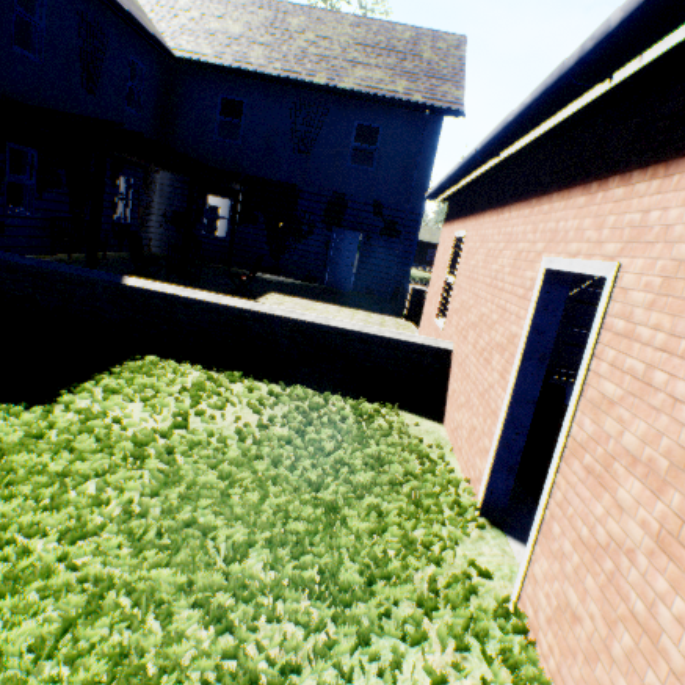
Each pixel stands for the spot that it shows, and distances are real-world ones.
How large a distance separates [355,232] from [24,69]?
10.6 meters

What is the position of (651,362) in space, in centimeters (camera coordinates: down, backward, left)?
(9, -225, -139)

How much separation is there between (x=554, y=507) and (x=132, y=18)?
17.0 metres

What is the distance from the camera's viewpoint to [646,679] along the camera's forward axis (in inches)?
73.5

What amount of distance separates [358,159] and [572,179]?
27.0 m

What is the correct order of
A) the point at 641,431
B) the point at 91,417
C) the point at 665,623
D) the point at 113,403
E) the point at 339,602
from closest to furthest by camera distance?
1. the point at 665,623
2. the point at 641,431
3. the point at 339,602
4. the point at 91,417
5. the point at 113,403

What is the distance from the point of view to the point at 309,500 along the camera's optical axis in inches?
148

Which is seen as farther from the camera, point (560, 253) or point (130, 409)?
point (130, 409)

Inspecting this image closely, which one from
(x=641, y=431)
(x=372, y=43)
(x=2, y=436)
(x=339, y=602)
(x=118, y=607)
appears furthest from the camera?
(x=372, y=43)

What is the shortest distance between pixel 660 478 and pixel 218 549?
2.41m

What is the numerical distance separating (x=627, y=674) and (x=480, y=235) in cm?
536

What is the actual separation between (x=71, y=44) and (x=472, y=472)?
47.1 ft

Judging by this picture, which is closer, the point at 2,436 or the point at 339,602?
the point at 339,602

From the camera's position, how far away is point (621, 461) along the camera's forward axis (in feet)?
7.62

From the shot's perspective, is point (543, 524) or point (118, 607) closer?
point (118, 607)

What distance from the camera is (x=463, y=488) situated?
4761 millimetres

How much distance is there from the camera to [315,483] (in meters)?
4.06

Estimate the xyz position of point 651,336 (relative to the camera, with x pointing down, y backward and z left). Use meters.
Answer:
(-0.03, -2.29, -1.42)

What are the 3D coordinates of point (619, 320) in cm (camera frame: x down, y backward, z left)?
(-11, -259, -144)

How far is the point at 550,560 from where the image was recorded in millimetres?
2813

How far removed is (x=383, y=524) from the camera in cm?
364

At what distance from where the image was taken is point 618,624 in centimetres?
210

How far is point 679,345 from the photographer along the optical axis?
6.81 feet
